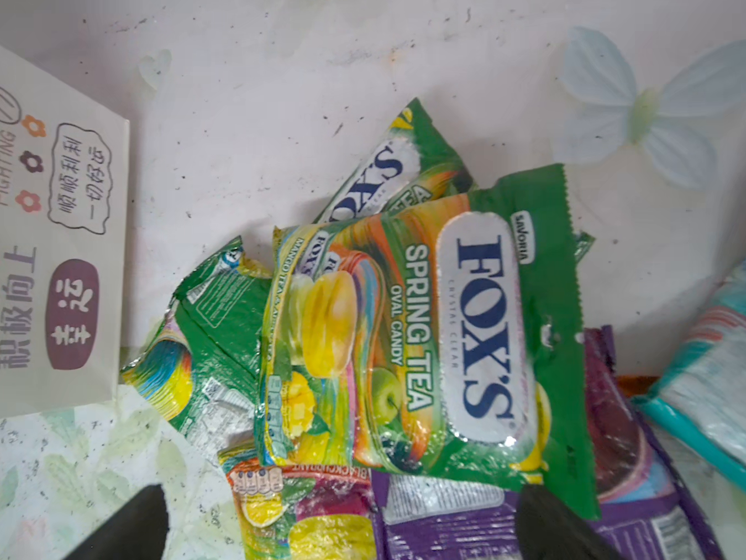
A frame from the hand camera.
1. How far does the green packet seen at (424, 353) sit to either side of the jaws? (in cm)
3.6 centimetres to the right
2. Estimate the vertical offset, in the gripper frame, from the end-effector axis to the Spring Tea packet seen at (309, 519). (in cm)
10.9 centimetres down
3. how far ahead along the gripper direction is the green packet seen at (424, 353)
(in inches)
3.0 inches
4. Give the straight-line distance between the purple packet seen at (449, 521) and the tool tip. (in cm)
11.1 centimetres
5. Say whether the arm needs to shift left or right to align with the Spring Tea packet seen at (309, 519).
left
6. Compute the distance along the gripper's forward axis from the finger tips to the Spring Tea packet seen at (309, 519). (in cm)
6.7 centimetres
